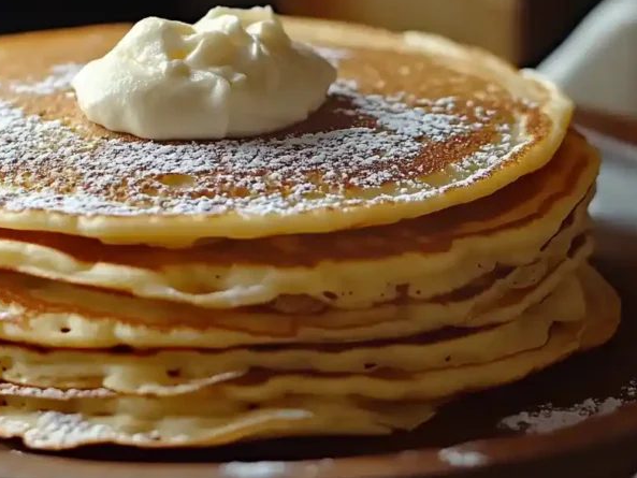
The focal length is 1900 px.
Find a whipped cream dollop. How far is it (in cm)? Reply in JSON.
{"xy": [204, 77], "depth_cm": 41.7}
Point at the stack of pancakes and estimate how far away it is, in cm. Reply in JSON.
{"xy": [188, 249], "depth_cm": 38.0}
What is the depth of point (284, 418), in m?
0.371
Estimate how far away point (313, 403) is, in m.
0.378
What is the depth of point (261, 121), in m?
0.418
